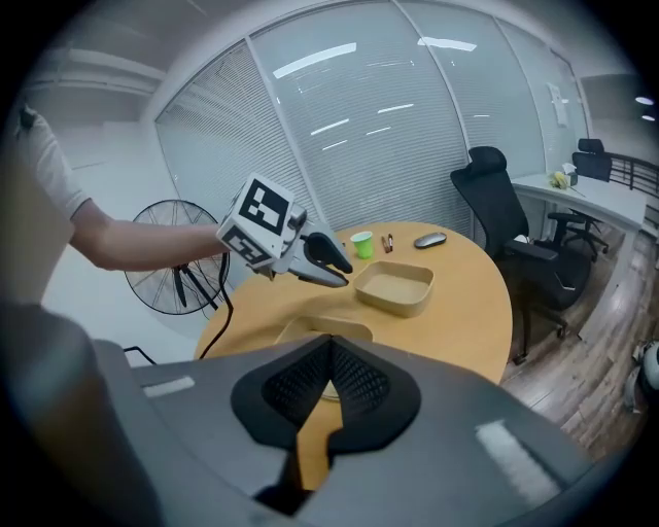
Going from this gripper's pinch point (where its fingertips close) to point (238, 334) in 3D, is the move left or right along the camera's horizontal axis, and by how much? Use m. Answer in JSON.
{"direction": "left", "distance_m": 0.266}

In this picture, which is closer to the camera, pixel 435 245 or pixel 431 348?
pixel 431 348

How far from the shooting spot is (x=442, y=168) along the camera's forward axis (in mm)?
805

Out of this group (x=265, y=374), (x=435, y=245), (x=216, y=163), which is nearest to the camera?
(x=265, y=374)

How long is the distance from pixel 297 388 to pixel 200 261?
51.39 inches

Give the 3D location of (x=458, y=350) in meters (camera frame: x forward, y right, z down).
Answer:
(0.175, 0.191, 0.137)

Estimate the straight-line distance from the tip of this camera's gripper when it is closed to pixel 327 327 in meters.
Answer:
0.196

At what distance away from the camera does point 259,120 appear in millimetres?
746

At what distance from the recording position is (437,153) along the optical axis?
769 mm

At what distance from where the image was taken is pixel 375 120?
72.8 cm

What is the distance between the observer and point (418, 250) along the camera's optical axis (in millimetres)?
453

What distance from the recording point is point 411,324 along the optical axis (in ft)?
0.830

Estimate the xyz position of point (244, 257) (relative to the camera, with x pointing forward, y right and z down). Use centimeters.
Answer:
(17.7, -10.7, -0.2)

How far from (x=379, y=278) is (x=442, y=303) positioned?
171 millimetres

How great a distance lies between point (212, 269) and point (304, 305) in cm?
98.4

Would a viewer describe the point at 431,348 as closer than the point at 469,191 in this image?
Yes

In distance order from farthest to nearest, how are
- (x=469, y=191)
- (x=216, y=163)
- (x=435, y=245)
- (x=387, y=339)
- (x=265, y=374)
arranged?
(x=216, y=163) > (x=469, y=191) > (x=435, y=245) > (x=387, y=339) > (x=265, y=374)

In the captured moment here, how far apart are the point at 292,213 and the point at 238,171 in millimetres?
1074

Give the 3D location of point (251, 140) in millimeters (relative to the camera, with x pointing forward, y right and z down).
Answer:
(803, -519, -776)

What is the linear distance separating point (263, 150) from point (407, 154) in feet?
2.987

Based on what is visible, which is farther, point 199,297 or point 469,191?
point 199,297

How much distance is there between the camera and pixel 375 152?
2.680 ft

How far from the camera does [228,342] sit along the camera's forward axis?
37.0 centimetres

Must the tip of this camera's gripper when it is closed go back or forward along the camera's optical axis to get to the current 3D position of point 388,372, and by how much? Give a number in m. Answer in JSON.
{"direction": "back", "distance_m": 0.051}

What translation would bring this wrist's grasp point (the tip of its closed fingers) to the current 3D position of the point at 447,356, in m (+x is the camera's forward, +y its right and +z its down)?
(0.070, 0.179, 0.091)

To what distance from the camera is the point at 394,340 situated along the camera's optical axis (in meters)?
0.240

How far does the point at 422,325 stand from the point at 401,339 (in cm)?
4.7
